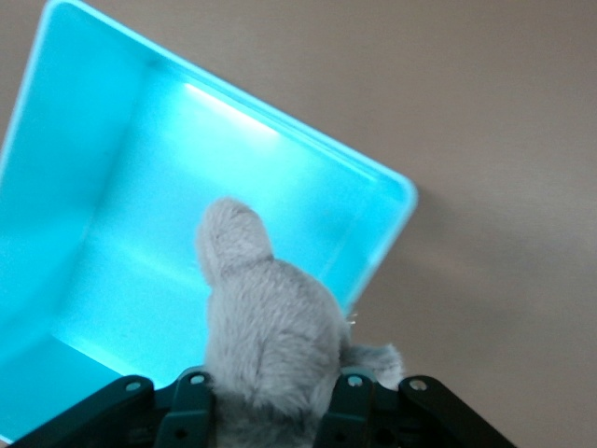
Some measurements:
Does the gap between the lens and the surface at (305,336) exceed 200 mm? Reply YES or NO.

NO.

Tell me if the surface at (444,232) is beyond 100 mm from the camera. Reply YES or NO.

YES.

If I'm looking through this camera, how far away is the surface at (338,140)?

~303 mm.

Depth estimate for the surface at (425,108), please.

~291 mm.

